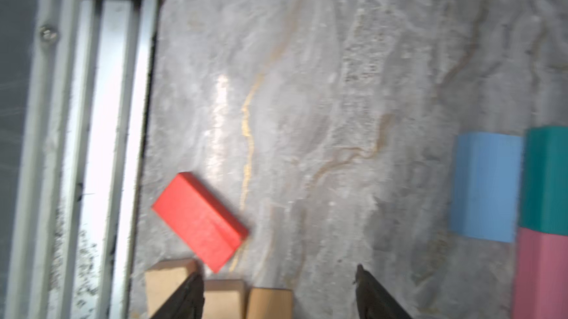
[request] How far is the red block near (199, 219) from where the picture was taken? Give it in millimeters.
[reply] It's roughly 140 mm from the lens.
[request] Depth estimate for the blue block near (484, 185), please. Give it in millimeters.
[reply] Looks like 132 mm.
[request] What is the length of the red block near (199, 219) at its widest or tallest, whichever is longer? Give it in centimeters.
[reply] 6.0 cm.
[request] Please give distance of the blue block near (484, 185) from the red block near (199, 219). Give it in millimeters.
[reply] They're about 177 mm apart.
